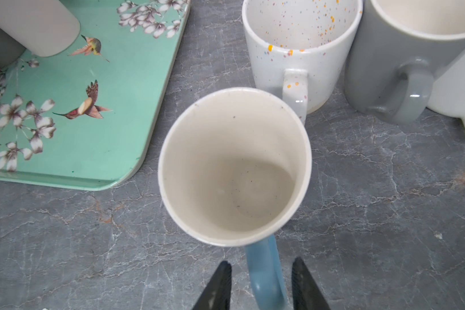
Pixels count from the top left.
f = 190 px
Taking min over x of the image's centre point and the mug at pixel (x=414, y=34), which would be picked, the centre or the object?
The centre.

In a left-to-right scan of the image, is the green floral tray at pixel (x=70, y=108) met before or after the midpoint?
Before.

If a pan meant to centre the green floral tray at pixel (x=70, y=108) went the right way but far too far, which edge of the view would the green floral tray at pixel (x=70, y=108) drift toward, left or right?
Right.

